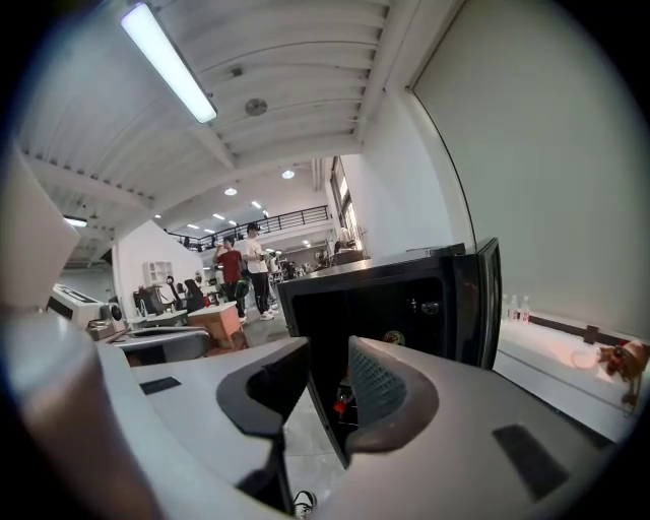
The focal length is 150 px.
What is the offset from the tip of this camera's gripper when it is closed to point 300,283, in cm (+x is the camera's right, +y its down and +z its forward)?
(-5.6, -0.1, 23.9)

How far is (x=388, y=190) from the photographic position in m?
1.809

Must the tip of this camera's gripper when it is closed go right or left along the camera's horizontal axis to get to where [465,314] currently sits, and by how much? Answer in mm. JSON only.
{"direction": "right", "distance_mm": 214}

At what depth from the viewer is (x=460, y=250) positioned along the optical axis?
0.595 ft

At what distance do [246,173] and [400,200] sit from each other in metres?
2.304

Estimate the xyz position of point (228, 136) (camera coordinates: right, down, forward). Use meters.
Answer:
(-1.350, -1.688, 1.524)

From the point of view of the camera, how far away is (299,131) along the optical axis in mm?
1860

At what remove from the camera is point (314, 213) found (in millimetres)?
4520

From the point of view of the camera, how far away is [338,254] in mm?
2531

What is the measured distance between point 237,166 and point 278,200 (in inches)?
94.77

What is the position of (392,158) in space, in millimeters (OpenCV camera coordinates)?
(744, -1174, 1501)

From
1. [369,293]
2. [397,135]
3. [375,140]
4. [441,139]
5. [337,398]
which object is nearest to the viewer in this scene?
[337,398]

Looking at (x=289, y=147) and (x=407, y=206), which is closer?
(x=407, y=206)

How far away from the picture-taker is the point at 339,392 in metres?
0.424

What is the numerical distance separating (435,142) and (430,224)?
748 millimetres

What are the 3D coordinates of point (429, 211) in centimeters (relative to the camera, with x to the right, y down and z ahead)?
(90.1, -43.9, 119.0)

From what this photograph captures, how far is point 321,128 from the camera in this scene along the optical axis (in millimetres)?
1895

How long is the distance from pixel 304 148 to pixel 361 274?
100.02 inches

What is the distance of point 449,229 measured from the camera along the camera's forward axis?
0.999m

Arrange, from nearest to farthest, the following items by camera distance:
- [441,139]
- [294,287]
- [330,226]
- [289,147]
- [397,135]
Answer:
[294,287] → [441,139] → [397,135] → [289,147] → [330,226]

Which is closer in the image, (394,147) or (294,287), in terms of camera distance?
(294,287)

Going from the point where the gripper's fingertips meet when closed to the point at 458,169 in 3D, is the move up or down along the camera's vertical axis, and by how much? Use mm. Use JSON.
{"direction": "up", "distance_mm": 825}

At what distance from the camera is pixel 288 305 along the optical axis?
36.5 centimetres

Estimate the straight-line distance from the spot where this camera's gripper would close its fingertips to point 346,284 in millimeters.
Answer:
200

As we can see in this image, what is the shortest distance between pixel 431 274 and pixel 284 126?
8.269 ft

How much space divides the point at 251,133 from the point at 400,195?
2139mm

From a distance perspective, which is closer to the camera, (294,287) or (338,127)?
(294,287)
